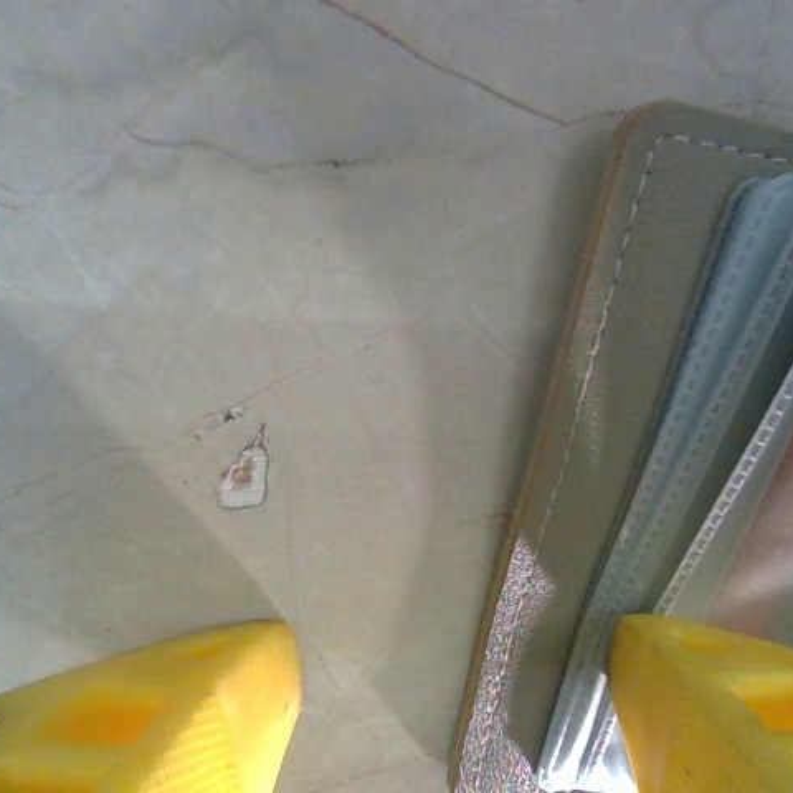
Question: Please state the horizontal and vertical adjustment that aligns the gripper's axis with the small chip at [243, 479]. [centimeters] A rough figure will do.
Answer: The move is 2 centimetres to the left and 3 centimetres up.

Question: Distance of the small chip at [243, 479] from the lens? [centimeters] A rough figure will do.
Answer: Depth: 8 centimetres.

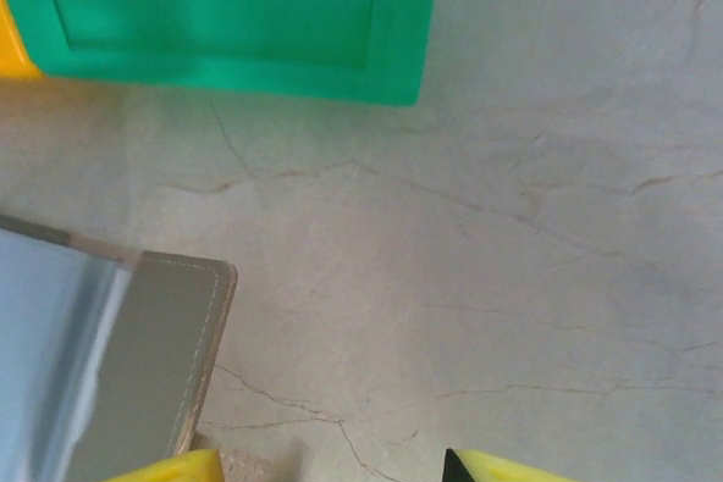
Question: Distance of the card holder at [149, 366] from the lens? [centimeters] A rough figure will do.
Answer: Depth: 15 centimetres.

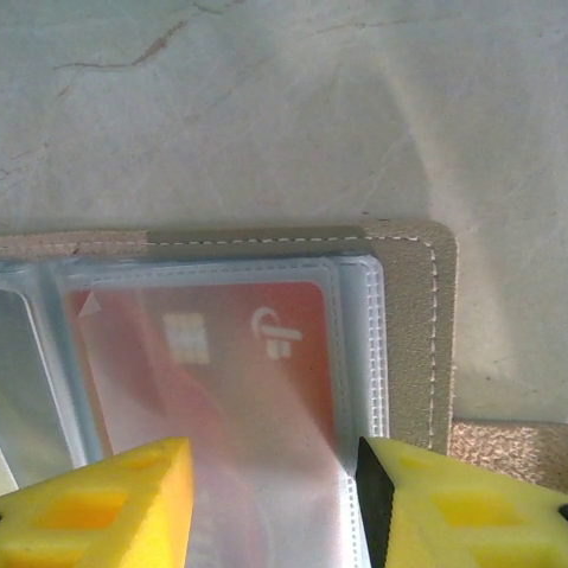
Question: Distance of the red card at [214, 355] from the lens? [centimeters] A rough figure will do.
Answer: Depth: 9 centimetres.

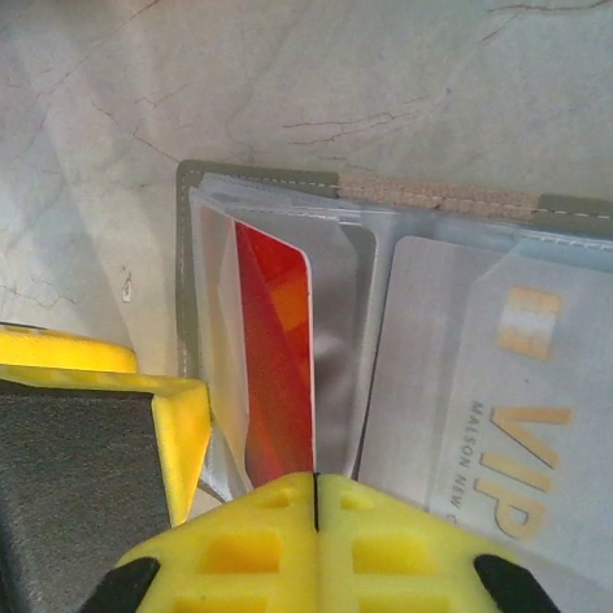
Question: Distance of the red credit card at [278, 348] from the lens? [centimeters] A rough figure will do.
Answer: Depth: 11 centimetres.

